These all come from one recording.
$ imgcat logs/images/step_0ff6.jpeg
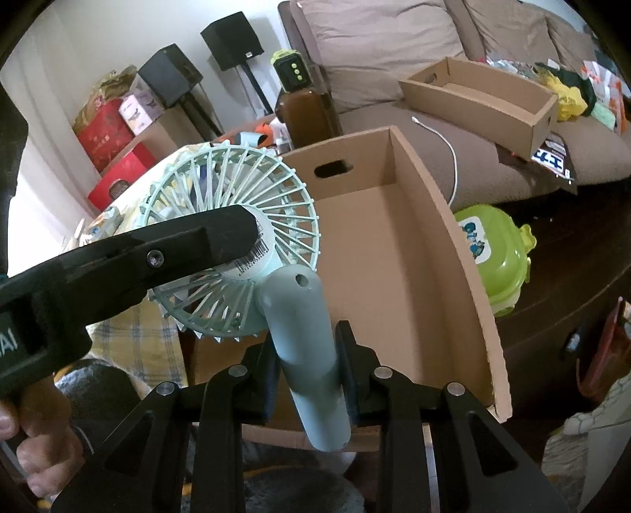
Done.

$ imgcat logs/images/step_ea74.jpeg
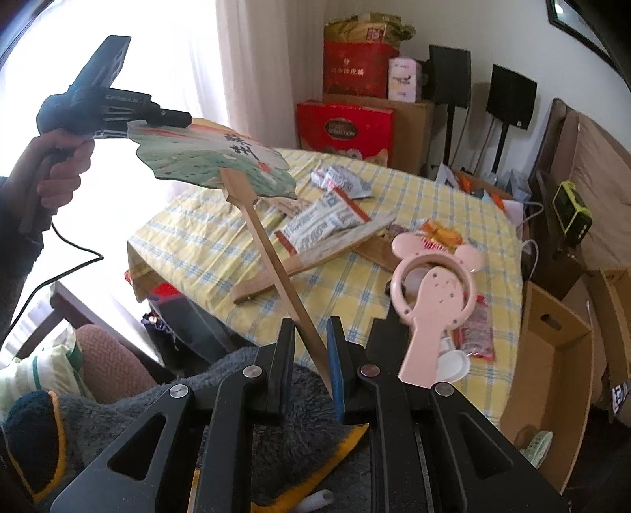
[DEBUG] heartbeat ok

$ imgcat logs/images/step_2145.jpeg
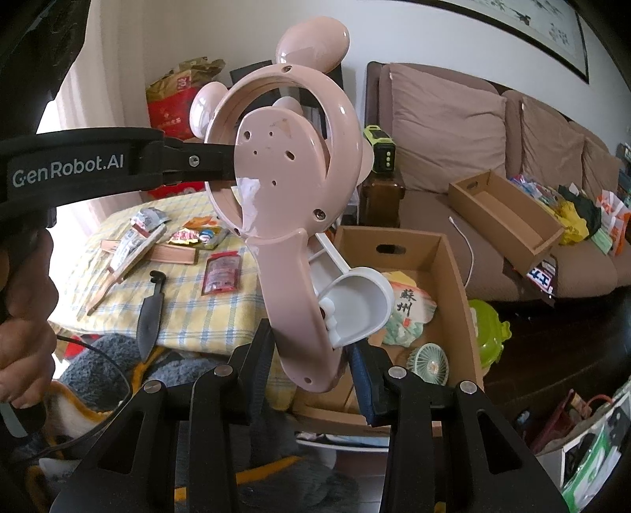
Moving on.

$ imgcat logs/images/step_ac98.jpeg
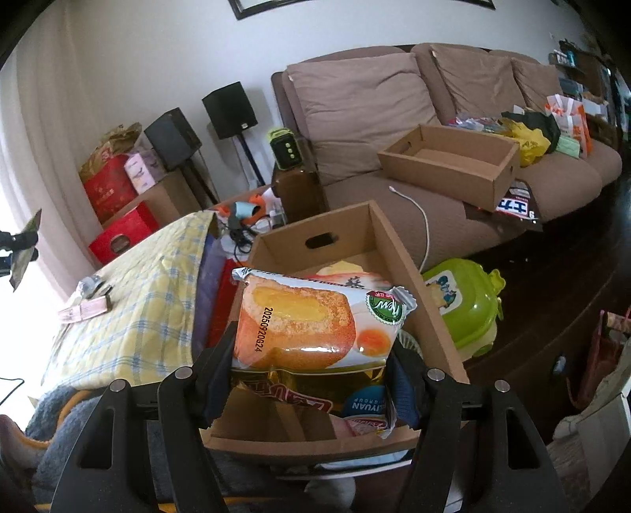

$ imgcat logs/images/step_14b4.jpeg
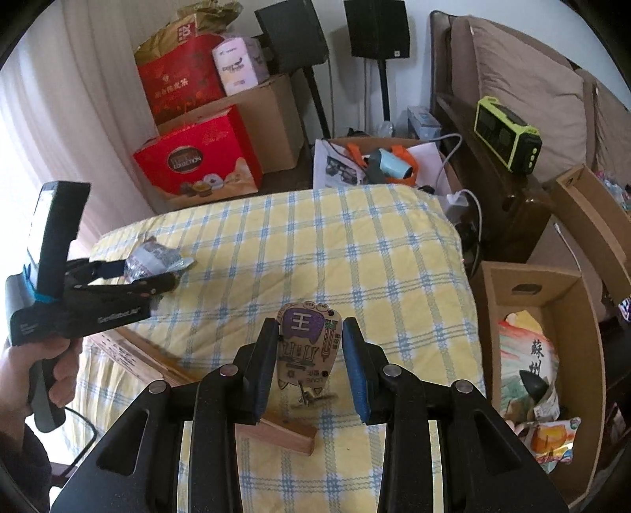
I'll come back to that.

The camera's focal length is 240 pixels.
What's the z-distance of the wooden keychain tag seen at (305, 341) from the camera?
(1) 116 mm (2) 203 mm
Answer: (1) 116 mm
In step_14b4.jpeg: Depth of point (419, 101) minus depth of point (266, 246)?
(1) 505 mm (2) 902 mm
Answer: (1) 505 mm
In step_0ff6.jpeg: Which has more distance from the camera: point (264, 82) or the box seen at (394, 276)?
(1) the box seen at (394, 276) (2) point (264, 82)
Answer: (2) point (264, 82)
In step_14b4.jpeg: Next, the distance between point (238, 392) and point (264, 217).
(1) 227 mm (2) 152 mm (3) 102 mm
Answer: (1) 227 mm
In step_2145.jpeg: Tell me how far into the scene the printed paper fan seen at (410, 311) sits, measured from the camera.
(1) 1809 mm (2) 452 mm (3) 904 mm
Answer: (2) 452 mm
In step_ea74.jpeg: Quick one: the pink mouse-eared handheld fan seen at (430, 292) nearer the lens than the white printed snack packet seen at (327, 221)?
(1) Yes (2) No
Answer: (1) Yes
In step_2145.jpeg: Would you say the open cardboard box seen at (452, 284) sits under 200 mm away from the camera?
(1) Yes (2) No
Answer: (2) No
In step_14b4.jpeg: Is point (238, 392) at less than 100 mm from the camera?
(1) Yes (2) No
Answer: (1) Yes
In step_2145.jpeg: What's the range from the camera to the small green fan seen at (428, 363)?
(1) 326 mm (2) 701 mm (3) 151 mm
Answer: (1) 326 mm
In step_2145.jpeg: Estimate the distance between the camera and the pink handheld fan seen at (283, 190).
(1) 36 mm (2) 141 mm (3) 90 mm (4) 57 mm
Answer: (3) 90 mm
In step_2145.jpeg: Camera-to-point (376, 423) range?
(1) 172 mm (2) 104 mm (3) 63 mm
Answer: (3) 63 mm
